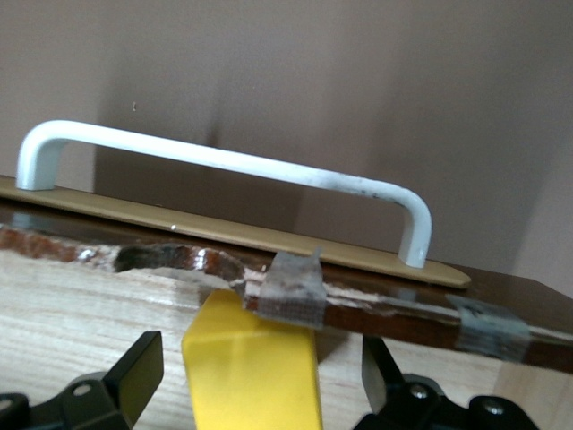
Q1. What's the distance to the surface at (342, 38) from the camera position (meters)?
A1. 0.260 meters

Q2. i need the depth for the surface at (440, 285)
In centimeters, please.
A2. 13.1 centimeters

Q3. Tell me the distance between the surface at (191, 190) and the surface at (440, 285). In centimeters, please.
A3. 21.8 centimeters

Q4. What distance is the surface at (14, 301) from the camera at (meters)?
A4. 0.185 meters

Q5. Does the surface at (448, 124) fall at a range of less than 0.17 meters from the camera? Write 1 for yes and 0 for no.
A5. 0

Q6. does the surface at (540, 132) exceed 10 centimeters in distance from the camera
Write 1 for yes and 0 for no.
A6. 1

